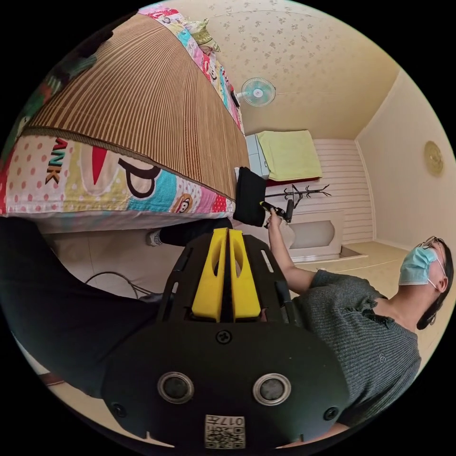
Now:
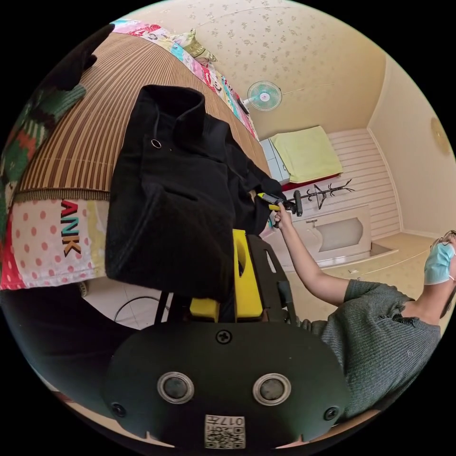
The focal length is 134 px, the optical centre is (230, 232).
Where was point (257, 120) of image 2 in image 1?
[246, 114]
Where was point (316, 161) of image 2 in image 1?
[297, 163]
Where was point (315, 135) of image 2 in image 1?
[301, 138]
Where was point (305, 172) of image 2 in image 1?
[285, 172]
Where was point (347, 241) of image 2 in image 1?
[318, 241]
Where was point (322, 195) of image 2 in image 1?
[299, 196]
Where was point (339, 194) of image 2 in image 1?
[316, 197]
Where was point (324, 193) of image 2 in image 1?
[301, 194]
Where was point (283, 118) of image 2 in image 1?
[272, 116]
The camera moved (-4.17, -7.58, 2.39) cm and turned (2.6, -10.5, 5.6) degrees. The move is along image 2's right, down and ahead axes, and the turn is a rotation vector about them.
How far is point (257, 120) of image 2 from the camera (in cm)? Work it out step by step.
Match in image 1: (246, 114)
Lens distortion: too large to triangulate
Depth ≈ 183.7 cm
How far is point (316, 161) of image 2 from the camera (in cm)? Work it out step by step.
Match in image 1: (297, 163)
Lens distortion: too large to triangulate
Depth ≈ 208.1 cm
